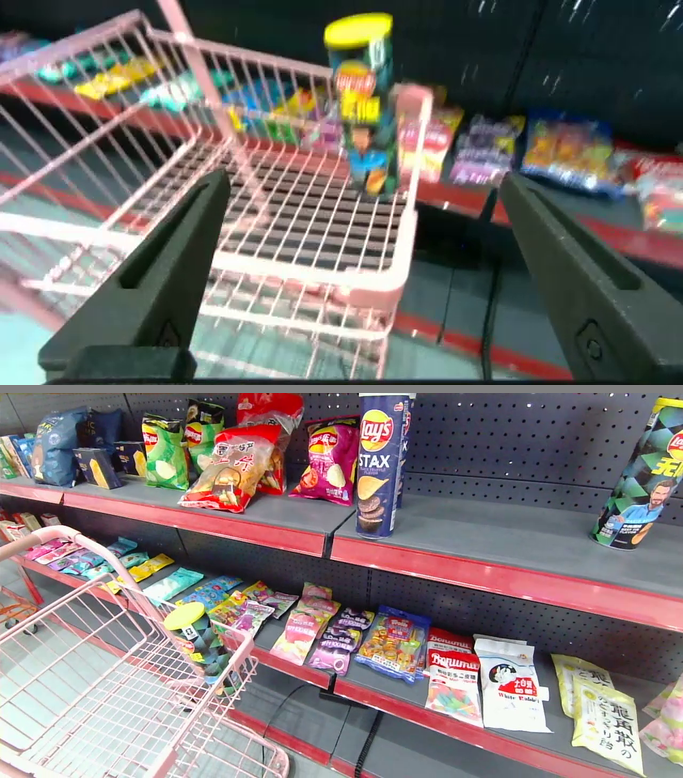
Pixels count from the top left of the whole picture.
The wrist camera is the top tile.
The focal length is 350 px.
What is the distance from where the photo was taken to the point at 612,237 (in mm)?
572

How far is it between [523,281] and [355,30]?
0.860 metres

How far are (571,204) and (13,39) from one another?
169.0cm

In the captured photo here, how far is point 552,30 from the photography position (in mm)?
671

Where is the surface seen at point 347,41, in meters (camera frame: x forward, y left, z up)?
(0.334, -0.004, 0.155)

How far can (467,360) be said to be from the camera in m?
0.905

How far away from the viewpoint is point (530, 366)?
819mm

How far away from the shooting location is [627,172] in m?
0.635

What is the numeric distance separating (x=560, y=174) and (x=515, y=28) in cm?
31.3

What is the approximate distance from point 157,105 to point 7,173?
3.678 feet

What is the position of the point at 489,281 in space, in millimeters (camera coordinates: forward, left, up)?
(952, -402, -215)

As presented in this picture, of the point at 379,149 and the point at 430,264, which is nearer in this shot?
the point at 379,149

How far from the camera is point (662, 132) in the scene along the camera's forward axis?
0.721 metres

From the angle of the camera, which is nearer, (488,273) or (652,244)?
(652,244)

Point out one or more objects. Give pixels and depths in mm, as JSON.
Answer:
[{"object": "can", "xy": [363, 102], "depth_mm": 371}]

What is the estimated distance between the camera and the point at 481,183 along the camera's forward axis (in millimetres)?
618

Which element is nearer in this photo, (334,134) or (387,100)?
(387,100)

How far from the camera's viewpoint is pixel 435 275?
0.958 m
